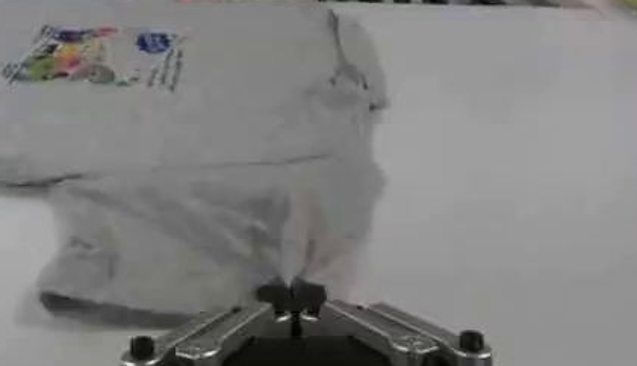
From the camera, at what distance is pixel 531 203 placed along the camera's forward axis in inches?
13.71

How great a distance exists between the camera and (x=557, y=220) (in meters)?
0.337

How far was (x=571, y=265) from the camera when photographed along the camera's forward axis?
302mm

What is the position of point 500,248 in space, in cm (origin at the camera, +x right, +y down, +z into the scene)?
(10.8, 4.0, 30.9)

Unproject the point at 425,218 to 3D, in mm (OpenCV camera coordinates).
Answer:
(67, 23, 324)

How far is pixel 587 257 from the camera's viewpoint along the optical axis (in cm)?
30.9

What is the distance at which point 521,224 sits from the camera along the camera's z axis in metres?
0.329

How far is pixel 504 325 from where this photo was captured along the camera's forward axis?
0.850 feet

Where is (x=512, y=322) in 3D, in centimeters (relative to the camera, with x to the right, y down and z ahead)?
(9.8, 7.1, 26.1)

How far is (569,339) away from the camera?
258mm

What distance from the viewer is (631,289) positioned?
0.291 meters

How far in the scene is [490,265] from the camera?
295mm
